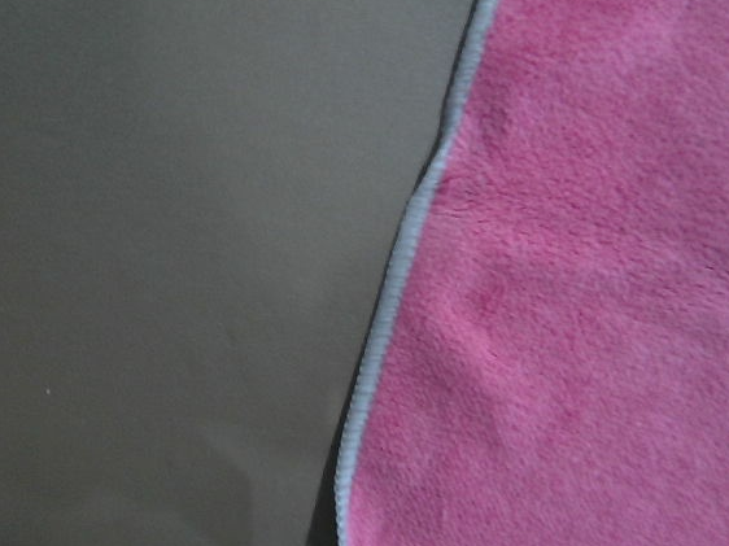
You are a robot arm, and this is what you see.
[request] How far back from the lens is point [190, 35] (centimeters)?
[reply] 17.1 cm
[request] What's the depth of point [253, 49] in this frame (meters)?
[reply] 0.173 m
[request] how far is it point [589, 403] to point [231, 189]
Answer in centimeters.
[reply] 12.7 cm
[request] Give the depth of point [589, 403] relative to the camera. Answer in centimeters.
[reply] 18.8 cm
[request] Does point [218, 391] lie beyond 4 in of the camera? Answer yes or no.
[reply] Yes
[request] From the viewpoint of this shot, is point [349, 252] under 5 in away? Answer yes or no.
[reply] No
